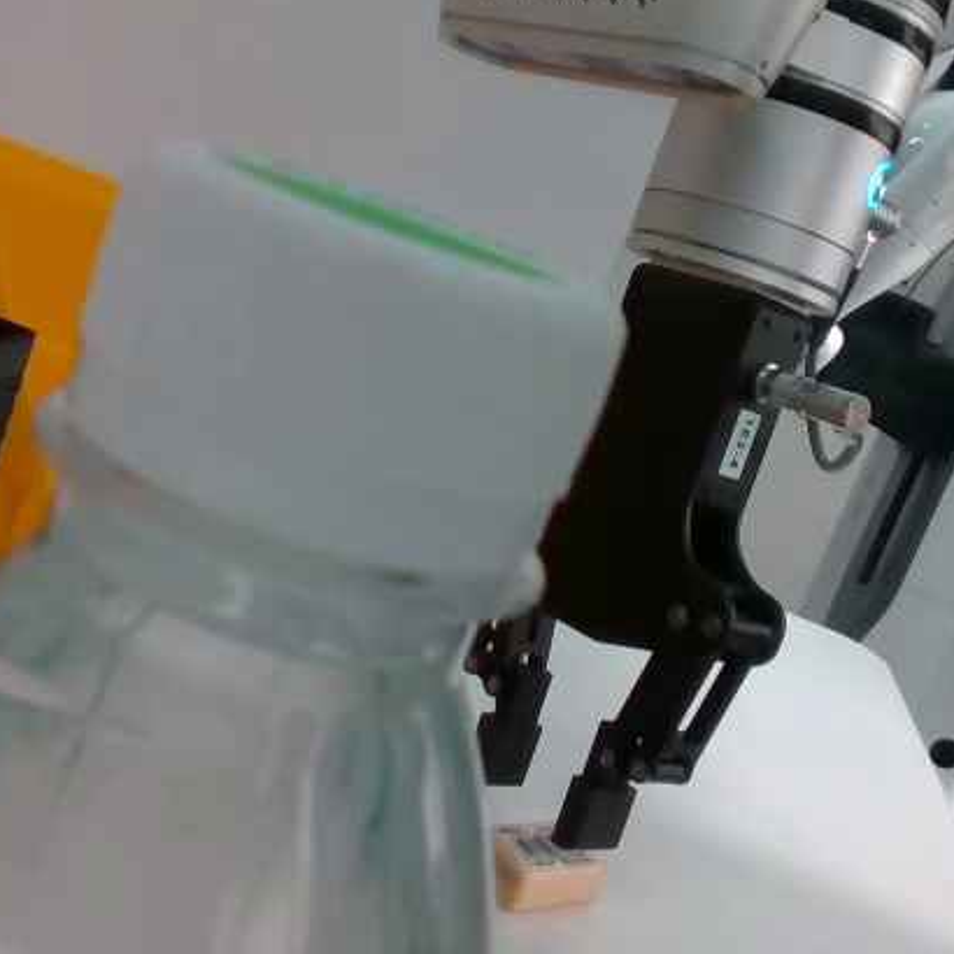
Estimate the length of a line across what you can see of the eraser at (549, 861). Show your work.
Physical span ~ 2.3 cm
Opposite edges: (549, 824), (549, 908)
Span in the image = 908 - 824 = 84 px
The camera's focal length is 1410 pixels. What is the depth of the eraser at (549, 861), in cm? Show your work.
Depth = focal length * physical span / span in the image = 1410 * 2.3 / 84 = 38.6 cm
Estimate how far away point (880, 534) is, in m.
2.028
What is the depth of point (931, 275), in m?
2.005
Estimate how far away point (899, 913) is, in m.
0.445
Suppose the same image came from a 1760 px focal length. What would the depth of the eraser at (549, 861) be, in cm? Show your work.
Depth = focal length * physical span / span in the image = 1760 * 2.3 / 84 = 48.2 cm
